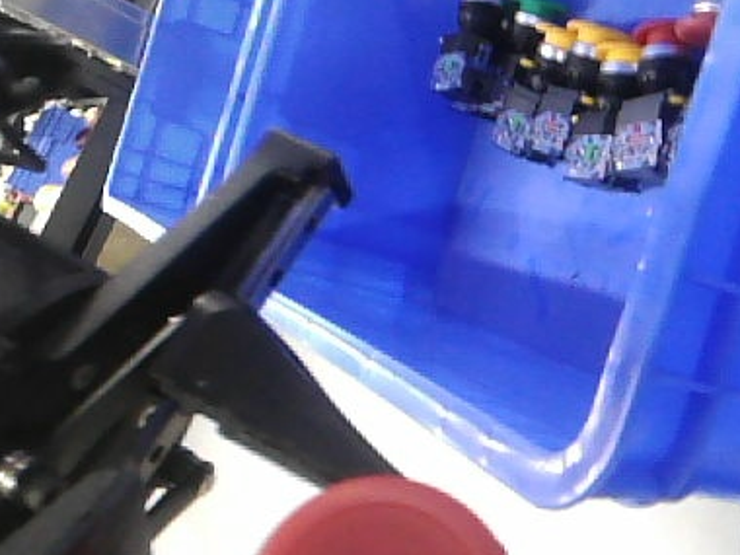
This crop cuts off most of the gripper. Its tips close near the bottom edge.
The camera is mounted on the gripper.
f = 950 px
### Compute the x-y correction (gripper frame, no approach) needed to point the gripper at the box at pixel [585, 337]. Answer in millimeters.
Right: 78 mm, then down: 136 mm.

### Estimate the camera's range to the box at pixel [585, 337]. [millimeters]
About 495 mm.

